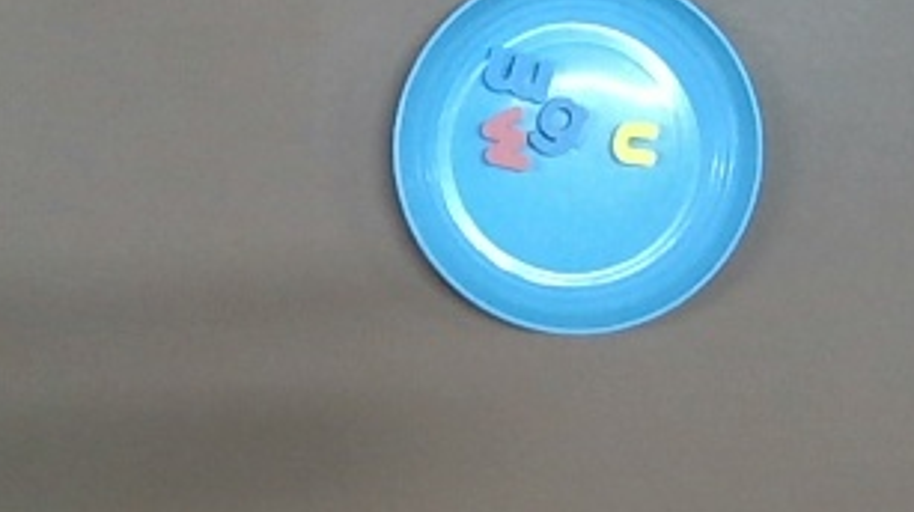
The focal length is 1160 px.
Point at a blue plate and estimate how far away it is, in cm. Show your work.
Position in the image: (596, 269)
Edges: (391, 150), (763, 150)
Size in pixels = 763 - 391 = 372 px
Actual size ≈ 19.9 cm
Distance from the camera = focal length × actual size / size in pixels = 1160 × 19.9 / 372 = 62.1 cm
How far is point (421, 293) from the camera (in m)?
0.64
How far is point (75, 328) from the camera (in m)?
0.64
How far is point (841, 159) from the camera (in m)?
0.64
